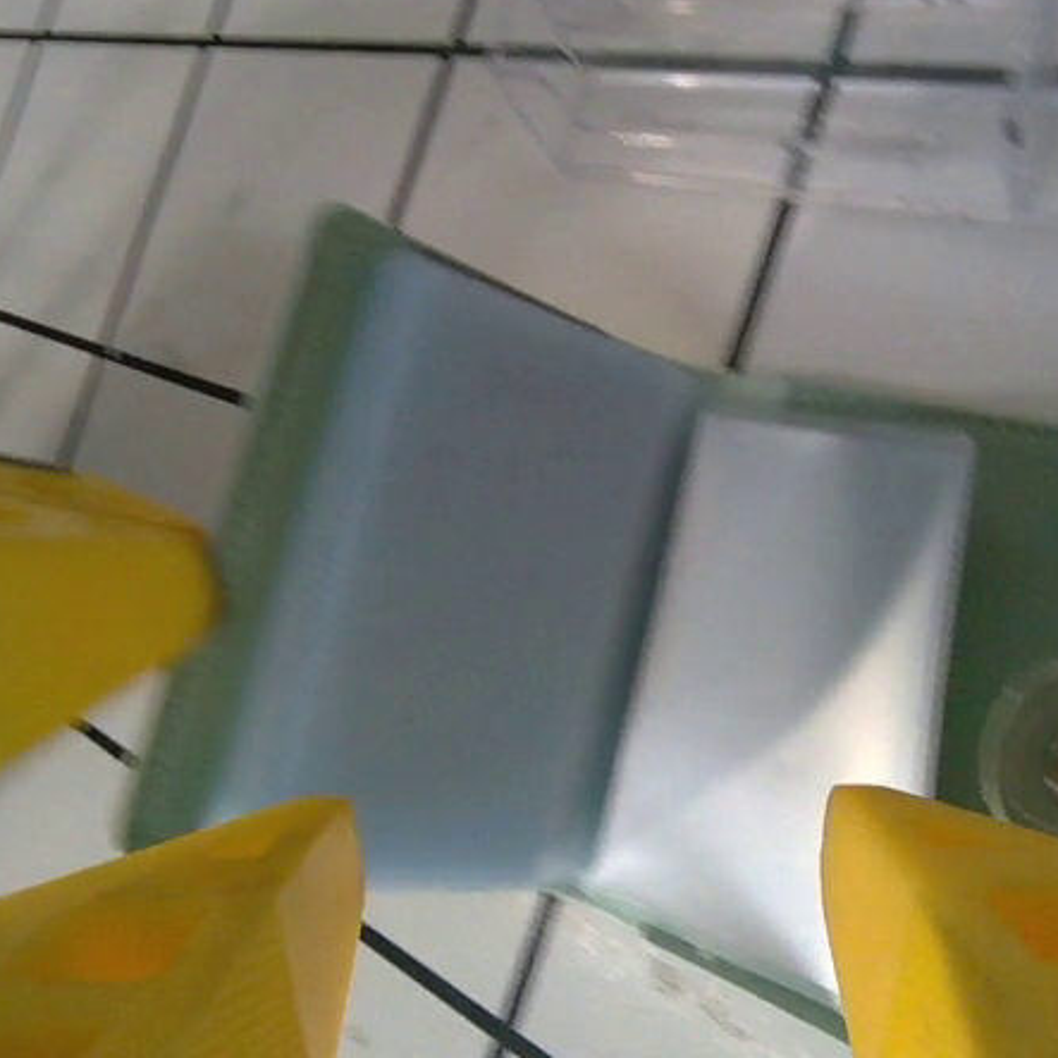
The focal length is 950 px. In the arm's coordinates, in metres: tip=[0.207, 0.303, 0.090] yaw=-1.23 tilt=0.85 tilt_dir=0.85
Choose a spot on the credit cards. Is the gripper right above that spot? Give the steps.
Credit cards: at (806, 631)
Where the gripper would land: (805, 797)
Error right in the image ≈ 0.003 m
Error up in the image ≈ 0.027 m
Image right, in the arm's axes = (cos(yaw), sin(yaw)) = (cos(-1.23), sin(-1.23)) = (0.334, -0.942)
Image up, in the arm's axes = (-sin(yaw), cos(yaw)) = (0.942, 0.334)
Move = error right * image right + error up * image up = 0.003 * (0.334, -0.942) + 0.027 * (0.942, 0.334) = (0.026, 0.006) m
New position = tip + move = (0.207, 0.303) + (0.026, 0.006) = (0.233, 0.309) m
Length of the move = sqrt(0.026^2 + 0.006^2) = 0.027 m
Lined up (within 0.02 m)? 0.027 >= 0.02, so no
